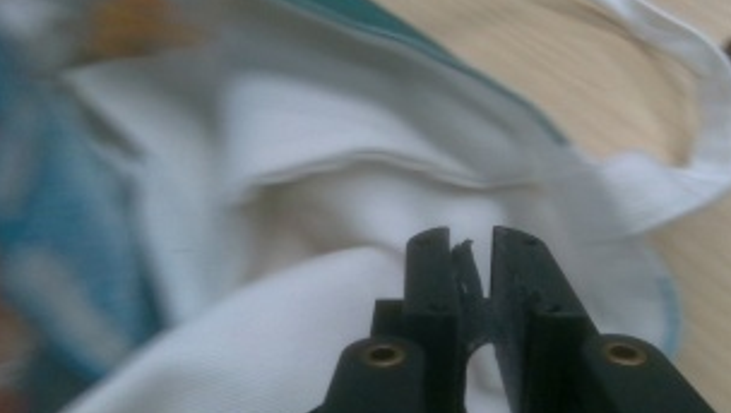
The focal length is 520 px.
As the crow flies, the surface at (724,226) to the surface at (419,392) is 0.21 m.
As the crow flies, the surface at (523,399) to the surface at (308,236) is 0.14 m.
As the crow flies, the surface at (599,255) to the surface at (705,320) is 0.05 m.
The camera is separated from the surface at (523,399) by 0.07 m.
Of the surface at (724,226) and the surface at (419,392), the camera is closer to the surface at (419,392).
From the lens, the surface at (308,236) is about 0.21 m away.
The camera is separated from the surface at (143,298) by 0.20 m.
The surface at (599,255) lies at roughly 0.19 m from the camera.
